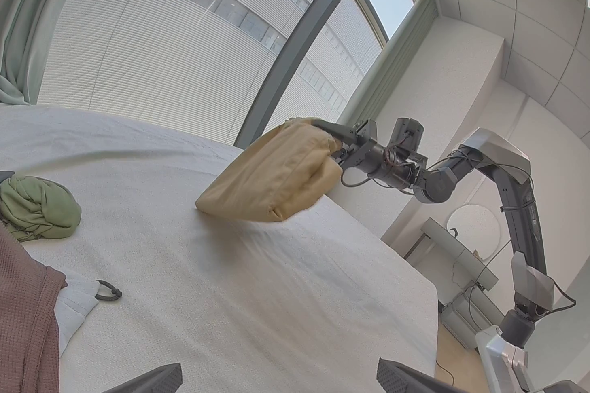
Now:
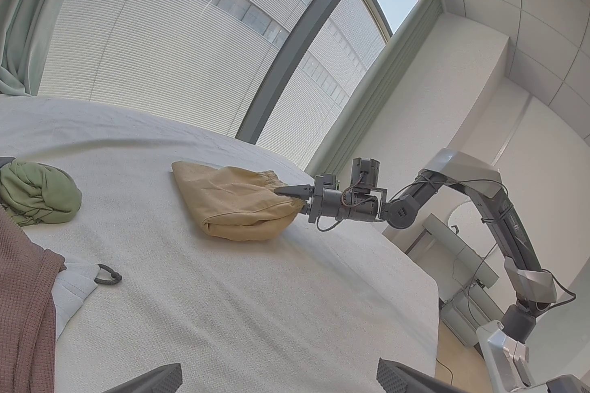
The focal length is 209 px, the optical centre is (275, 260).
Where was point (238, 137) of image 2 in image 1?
[236, 144]
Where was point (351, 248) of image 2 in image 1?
[349, 256]
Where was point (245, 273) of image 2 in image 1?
[243, 286]
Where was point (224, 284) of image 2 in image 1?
[222, 298]
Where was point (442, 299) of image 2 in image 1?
[442, 303]
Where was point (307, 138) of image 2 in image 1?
hidden
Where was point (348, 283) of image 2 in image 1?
[346, 292]
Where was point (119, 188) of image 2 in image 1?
[118, 202]
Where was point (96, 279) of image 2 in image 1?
[97, 295]
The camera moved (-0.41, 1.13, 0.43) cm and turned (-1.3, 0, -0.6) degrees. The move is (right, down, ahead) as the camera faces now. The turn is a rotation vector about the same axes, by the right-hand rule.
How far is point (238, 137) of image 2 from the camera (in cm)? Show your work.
Same point in image 1: (236, 144)
Lens distortion: too large to triangulate
Estimated depth ~ 137.9 cm
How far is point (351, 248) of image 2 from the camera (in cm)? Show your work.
Same point in image 1: (349, 256)
Lens distortion: small
With the camera's turn undone = (349, 256) rotated by (1.3, 0, 0.6) degrees = (349, 252)
Disparity in y = 252 - 248 = 4 px, too small to triangulate
Estimated depth ~ 59.8 cm
